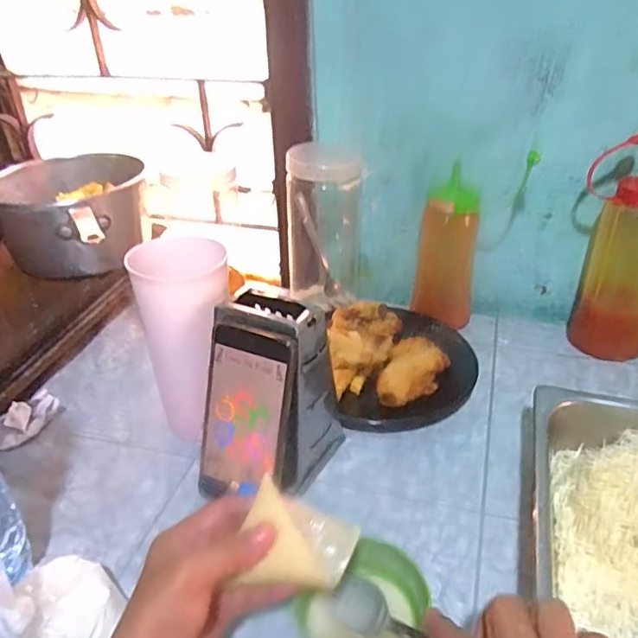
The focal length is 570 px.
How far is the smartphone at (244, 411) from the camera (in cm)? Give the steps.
Edges: (238, 327), (214, 497)
Actual size across the line of sight ~ 14.6 cm
Size in the image = sqrt((238 - 214)**2 + (497 - 327)**2) = 172 px
Depth = focal length * actual size / size in the image = 570 * 14.6 / 172 = 48.4 cm
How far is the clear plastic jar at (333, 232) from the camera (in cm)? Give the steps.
Edges: (324, 144), (324, 308)
Actual size across the line of sight ~ 21.4 cm
Size in the image = 308 - 144 = 164 px
Depth = focal length * actual size / size in the image = 570 * 21.4 / 164 = 74.4 cm
